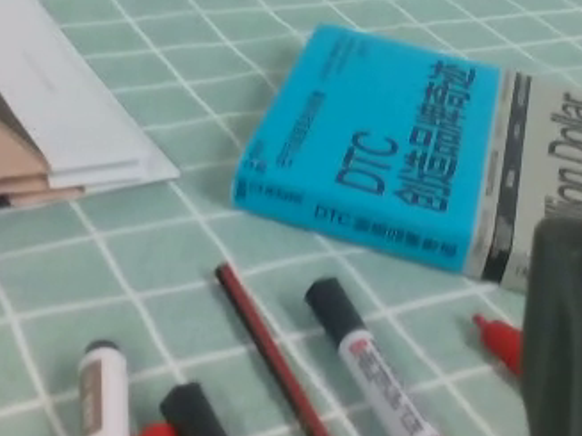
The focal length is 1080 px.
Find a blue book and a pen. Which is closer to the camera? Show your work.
Blue book: pixel (396, 148), depth ≈ 46.7 cm
Pen: pixel (105, 433), depth ≈ 31.1 cm
Depths: 31.1 < 46.7
Closer: pen
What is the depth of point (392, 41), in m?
0.561
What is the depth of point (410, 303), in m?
0.405
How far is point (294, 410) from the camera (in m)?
0.344
